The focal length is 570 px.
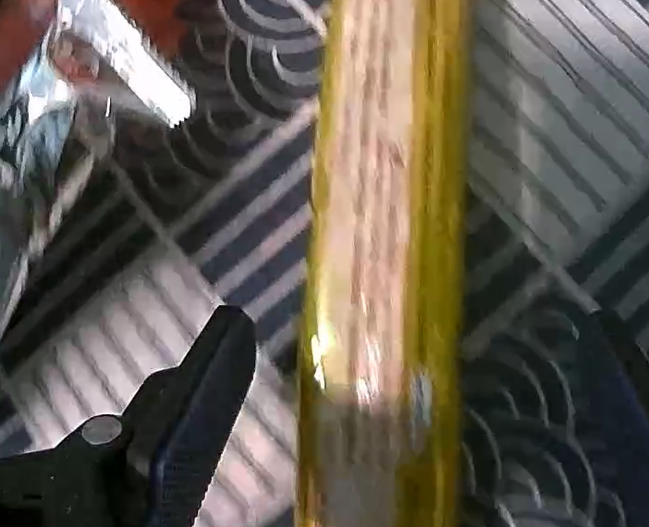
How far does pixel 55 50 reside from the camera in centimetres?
11.7

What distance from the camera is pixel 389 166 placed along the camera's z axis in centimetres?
11.5

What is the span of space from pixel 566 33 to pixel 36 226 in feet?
0.488

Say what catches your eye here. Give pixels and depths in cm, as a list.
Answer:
- long yellow pack [389,169]: 11.5 cm

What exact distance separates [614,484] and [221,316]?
0.109 metres

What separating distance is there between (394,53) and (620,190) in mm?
72

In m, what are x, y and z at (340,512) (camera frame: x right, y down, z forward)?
(0.002, 0.054, 0.115)

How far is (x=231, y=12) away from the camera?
157 millimetres

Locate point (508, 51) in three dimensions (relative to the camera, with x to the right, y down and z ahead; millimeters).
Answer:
(50, -58, 143)

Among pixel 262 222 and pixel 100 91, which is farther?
pixel 262 222

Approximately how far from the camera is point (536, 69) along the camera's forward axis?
14.1cm

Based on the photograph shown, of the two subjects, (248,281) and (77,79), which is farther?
(248,281)

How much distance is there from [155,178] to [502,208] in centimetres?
9.7

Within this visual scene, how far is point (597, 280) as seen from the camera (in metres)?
0.137

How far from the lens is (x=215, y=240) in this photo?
0.156 metres

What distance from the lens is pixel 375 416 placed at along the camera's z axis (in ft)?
0.372

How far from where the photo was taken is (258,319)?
0.498ft

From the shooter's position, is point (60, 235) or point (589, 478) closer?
point (589, 478)
